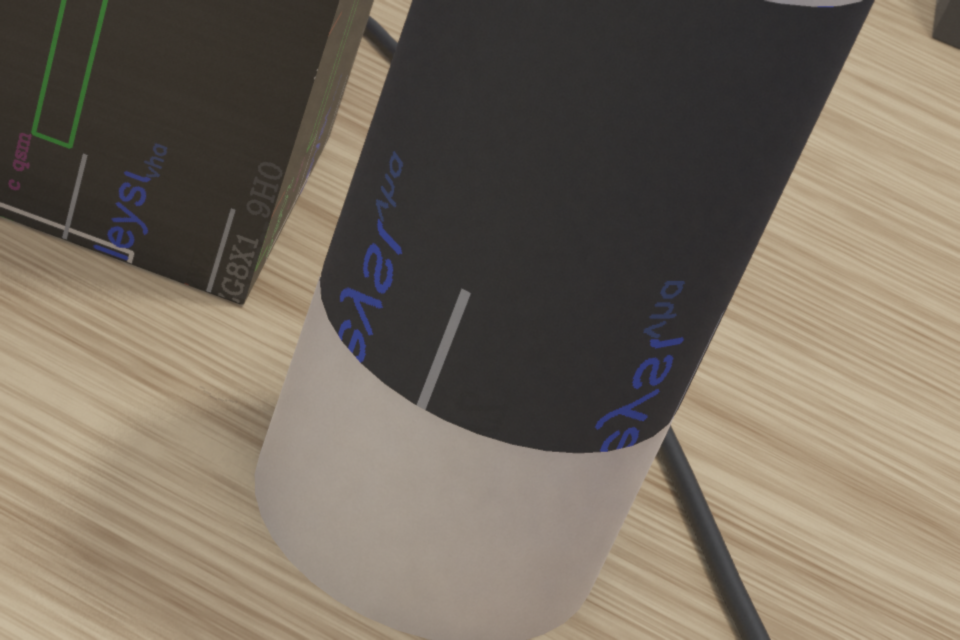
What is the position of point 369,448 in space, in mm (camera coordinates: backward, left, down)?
(-286, 16, 19)

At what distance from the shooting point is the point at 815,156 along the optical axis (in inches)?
19.42

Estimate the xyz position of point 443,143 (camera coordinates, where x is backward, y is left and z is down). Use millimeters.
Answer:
(-262, 5, -24)

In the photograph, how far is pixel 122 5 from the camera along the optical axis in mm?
329

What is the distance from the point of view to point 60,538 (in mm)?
292

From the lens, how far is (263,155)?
1.113 ft

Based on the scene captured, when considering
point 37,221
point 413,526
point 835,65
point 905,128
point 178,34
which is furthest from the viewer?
point 905,128

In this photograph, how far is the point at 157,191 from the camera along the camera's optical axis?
346 millimetres

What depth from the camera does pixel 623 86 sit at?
0.811ft

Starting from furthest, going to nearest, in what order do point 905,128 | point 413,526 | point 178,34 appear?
point 905,128
point 178,34
point 413,526

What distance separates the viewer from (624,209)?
0.844 feet

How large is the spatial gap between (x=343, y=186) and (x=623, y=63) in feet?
0.543

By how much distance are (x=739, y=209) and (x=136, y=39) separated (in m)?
0.120

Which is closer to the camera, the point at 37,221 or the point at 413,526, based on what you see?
the point at 413,526

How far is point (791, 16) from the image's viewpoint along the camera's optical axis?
245mm

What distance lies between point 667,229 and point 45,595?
105 millimetres

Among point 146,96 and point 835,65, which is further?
point 146,96

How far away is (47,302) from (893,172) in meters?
0.247

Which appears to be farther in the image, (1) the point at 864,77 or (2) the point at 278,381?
(1) the point at 864,77

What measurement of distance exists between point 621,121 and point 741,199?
0.024 meters

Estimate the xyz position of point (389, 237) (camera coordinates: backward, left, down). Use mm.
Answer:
(-274, 13, -12)

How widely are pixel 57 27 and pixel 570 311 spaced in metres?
0.119

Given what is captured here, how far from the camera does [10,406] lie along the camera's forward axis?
12.31 inches
